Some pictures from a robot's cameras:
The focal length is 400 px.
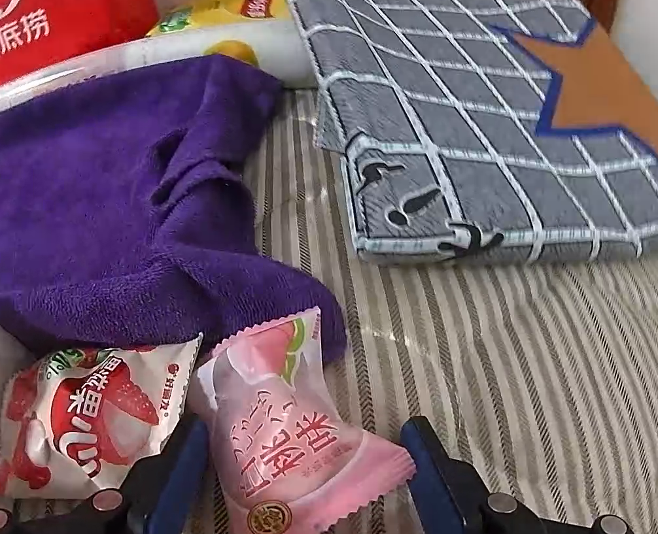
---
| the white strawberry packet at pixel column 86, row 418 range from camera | 3.7 inches |
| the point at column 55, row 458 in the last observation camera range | 3.4 inches |
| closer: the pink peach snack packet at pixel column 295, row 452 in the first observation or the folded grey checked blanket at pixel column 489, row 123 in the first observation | the pink peach snack packet |
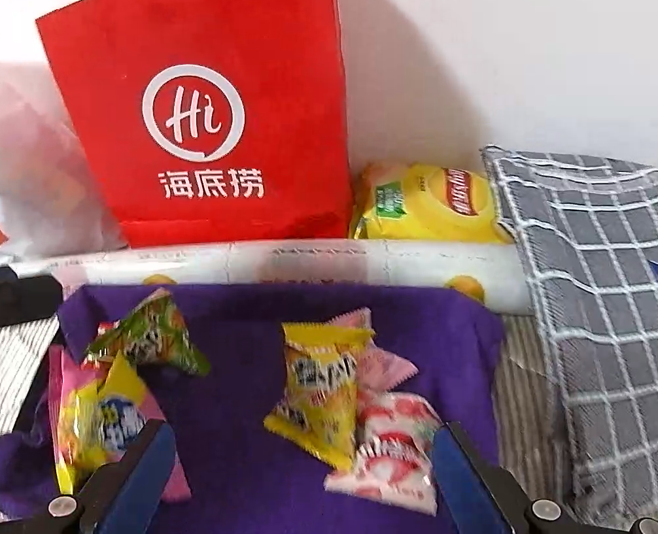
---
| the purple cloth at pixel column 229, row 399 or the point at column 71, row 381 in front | the point at column 71, row 381 |
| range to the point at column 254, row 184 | 12.4 inches |
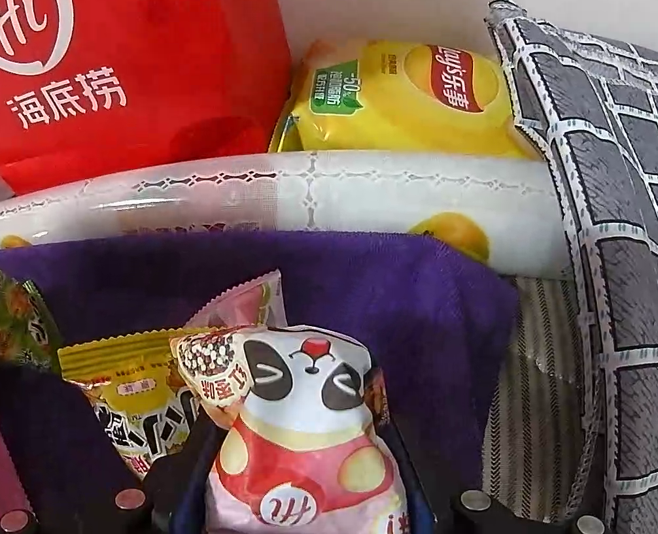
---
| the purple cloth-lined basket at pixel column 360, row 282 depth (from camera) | 6.5 inches |
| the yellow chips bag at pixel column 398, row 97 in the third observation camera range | 8.4 inches |
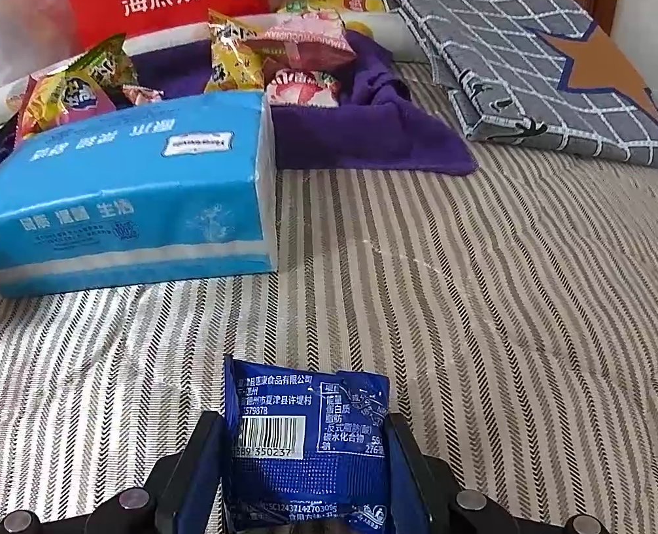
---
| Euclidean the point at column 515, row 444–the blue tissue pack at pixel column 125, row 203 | 6.6 inches |
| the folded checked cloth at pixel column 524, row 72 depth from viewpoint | 11.5 inches |
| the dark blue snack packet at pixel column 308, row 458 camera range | 3.8 inches |
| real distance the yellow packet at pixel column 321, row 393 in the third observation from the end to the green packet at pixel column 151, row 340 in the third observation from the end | 4.9 inches |
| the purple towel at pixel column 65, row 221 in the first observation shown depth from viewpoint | 6.9 inches |
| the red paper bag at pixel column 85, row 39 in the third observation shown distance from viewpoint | 5.7 inches |
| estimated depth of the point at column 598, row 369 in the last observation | 5.7 inches |
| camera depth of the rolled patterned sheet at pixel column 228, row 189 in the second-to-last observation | 6.9 inches |
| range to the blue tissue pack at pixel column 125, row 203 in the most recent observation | 5.4 inches |
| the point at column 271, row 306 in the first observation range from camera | 5.0 inches |
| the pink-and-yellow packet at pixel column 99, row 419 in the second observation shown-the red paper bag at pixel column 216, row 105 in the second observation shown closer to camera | the pink-and-yellow packet |
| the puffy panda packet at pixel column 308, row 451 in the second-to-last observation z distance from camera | 3.0 inches |
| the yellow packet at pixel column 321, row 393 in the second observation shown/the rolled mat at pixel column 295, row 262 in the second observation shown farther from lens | the rolled mat |
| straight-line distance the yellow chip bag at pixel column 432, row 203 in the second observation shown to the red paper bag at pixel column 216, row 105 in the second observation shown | 8.1 inches |
